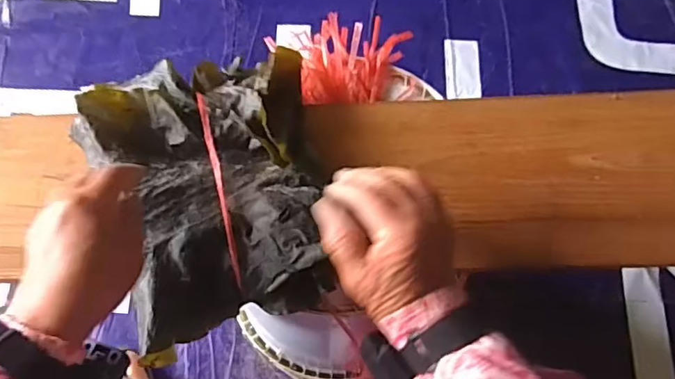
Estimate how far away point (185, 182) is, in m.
0.413
